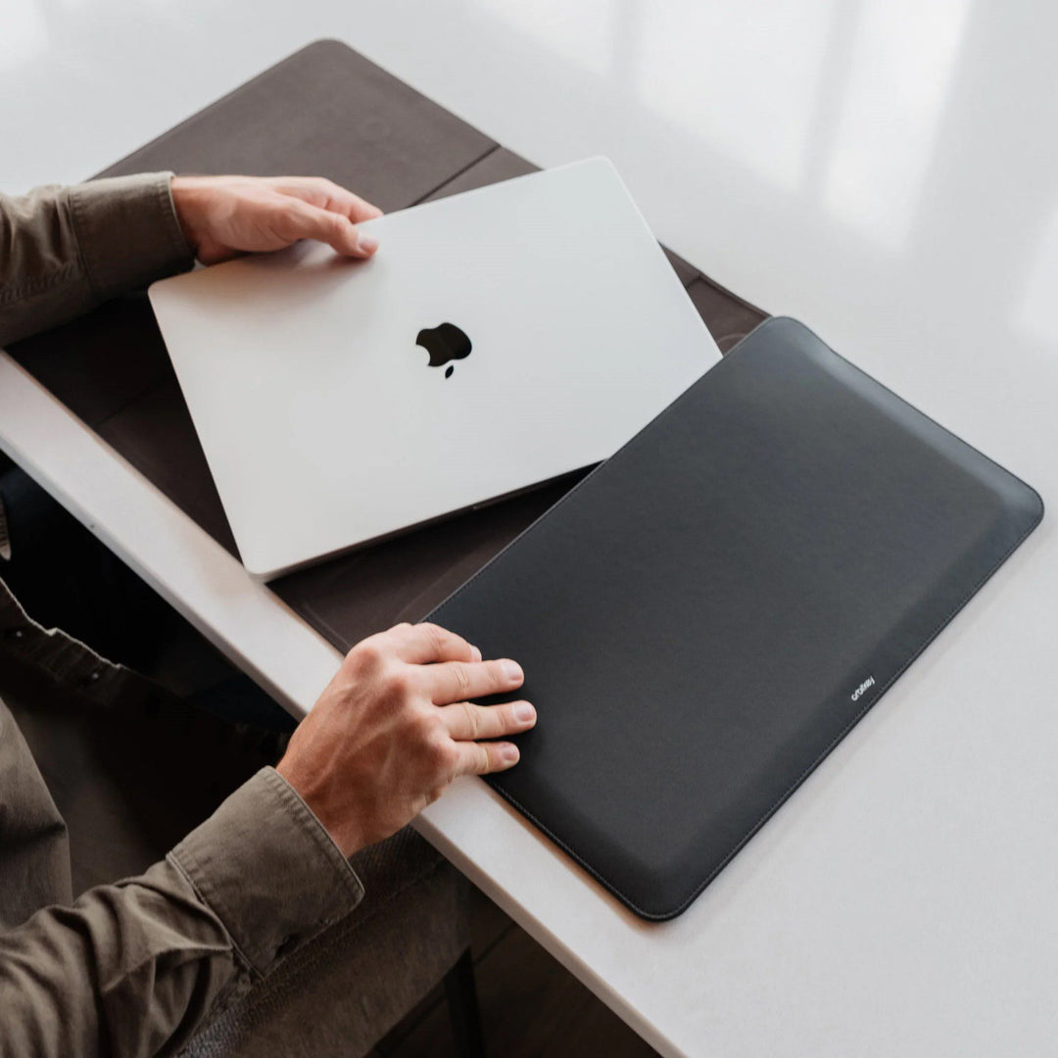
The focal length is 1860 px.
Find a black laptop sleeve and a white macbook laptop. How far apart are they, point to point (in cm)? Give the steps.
Black laptop sleeve: pixel (731, 606), depth: about 108.4 cm
White macbook laptop: pixel (430, 361), depth: about 116.7 cm
Offset in the image plane: about 23.4 cm
Depth offset = 116.7 - 108.4 = 8.3 cm
Distance = sqrt(offset in the image plane^2 + depth offset^2) = sqrt(23.4^2 + 8.3^2) = 24.8 cm
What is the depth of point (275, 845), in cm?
104.1
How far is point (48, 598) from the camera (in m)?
1.353
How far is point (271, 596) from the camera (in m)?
1.124
